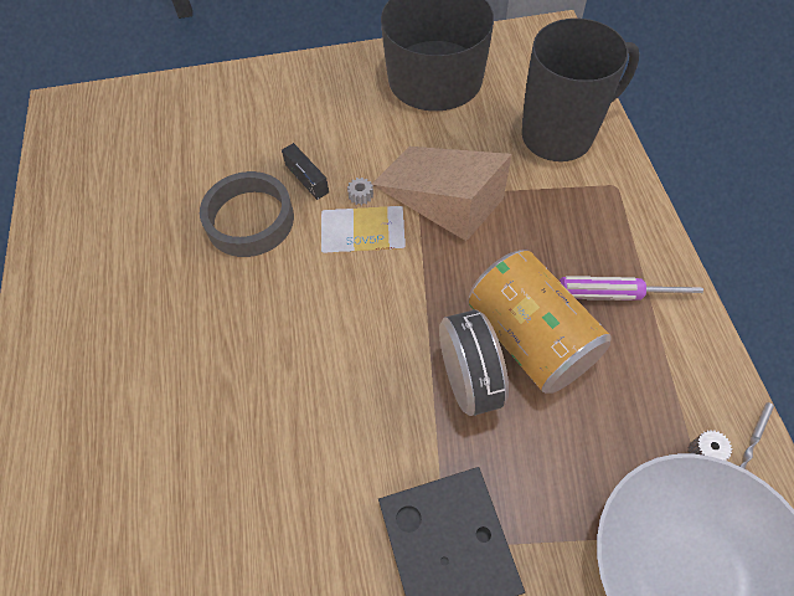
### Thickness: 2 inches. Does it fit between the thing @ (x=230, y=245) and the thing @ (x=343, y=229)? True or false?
false

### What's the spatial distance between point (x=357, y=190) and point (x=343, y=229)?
around 2 inches

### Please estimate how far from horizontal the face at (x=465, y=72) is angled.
around 87 degrees

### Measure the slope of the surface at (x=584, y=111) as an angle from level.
around 88 degrees

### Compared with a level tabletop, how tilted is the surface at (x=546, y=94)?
around 89 degrees

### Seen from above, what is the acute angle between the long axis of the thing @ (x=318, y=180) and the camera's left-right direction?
around 52 degrees

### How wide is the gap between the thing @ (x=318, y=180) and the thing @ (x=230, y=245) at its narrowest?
around 1 inch

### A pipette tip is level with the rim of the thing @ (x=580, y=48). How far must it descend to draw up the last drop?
around 4 inches

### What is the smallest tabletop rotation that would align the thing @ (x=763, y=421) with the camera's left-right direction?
around 55 degrees

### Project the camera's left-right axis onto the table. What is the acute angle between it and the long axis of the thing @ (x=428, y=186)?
around 38 degrees

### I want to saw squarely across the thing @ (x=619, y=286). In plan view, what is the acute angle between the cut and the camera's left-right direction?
around 85 degrees

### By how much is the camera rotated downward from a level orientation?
around 60 degrees

